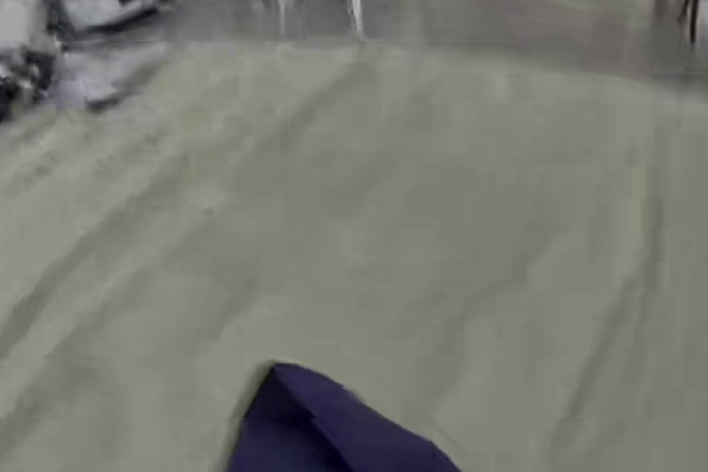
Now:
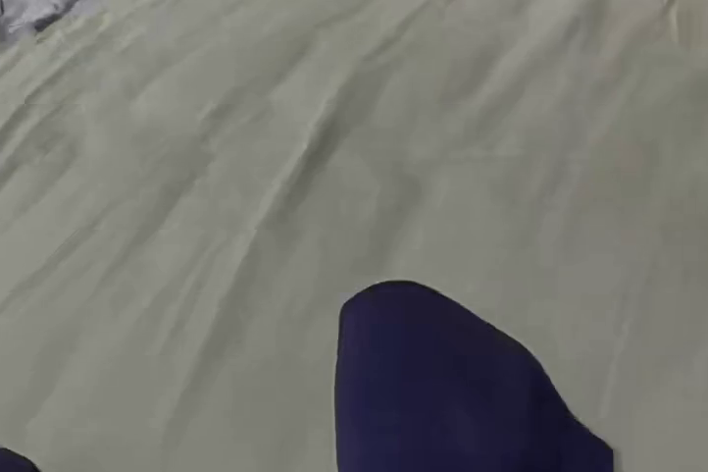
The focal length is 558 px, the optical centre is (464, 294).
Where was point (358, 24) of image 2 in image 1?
[535, 299]
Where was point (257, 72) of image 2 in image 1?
[402, 362]
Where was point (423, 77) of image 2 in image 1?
[644, 453]
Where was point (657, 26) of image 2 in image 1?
out of view
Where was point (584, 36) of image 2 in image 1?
out of view
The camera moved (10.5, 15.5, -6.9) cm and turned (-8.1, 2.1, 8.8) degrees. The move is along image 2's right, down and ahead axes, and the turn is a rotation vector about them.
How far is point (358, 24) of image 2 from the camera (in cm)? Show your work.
Same point in image 1: (535, 299)
Lens distortion: too large to triangulate
Estimated depth ~ 38.4 cm
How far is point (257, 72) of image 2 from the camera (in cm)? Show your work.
Same point in image 1: (402, 362)
Lens distortion: too large to triangulate
Estimated depth ~ 35.5 cm
